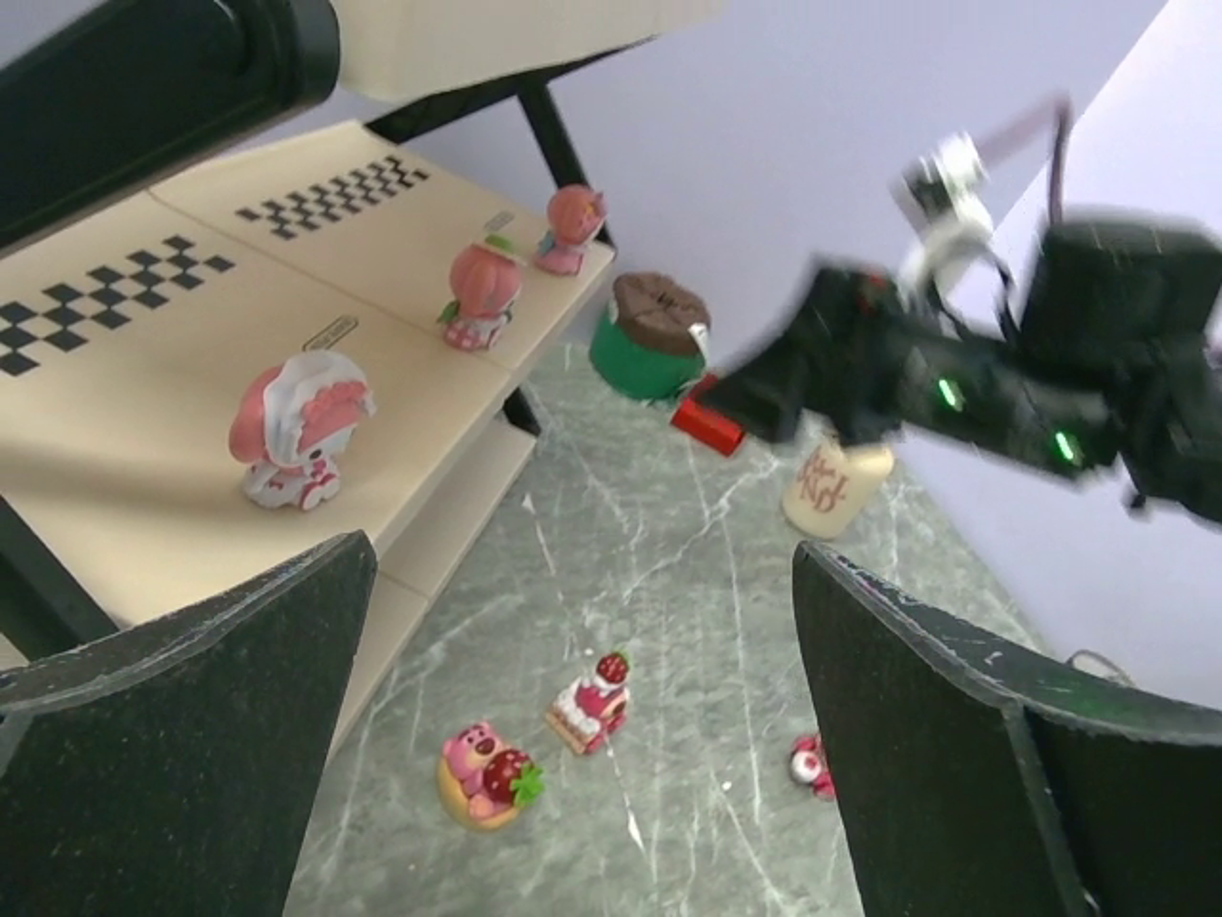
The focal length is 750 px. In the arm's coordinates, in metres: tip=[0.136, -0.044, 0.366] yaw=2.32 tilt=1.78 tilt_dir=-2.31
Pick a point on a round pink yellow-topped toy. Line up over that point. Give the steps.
Round pink yellow-topped toy: at (489, 778)
Spot straight below the gripper: below the picture
Offset right in the picture ≈ 0.061 m
Offset up in the picture ≈ 0.127 m
Picture right, in the arm's axes = (cos(yaw), sin(yaw)) = (cos(2.32), sin(2.32)) = (-0.681, 0.732)
Picture up, in the arm's axes = (-sin(yaw), cos(yaw)) = (-0.732, -0.681)
Move = offset right · picture right + offset up · picture up = 0.061 · (-0.681, 0.732) + 0.127 · (-0.732, -0.681) = (-0.135, -0.042) m
Goal = tip + move = (0.136, -0.044) + (-0.135, -0.042) = (0.001, -0.086) m
Length of the move = √((-0.135)² + (-0.042)²) = 0.141 m
Lined up before moving (within 0.02 m)? 0.141 ≥ 0.02, so no
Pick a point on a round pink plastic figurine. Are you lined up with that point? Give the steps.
Round pink plastic figurine: at (485, 272)
Spot straight below the gripper: below the picture
Offset right in the picture ≈ -0.034 m
Offset up in the picture ≈ 0.260 m
Picture right, in the arm's axes = (cos(yaw), sin(yaw)) = (cos(2.32), sin(2.32)) = (-0.681, 0.732)
Picture up, in the arm's axes = (-sin(yaw), cos(yaw)) = (-0.732, -0.681)
Move = offset right · picture right + offset up · picture up = -0.034 · (-0.681, 0.732) + 0.260 · (-0.732, -0.681) = (-0.167, -0.202) m
Goal = tip + move = (0.136, -0.044) + (-0.167, -0.202) = (-0.031, -0.246) m
Length of the move = √((-0.167)² + (-0.202)²) = 0.262 m
Lined up (within 0.02 m)? 0.262 ≥ 0.02, so no
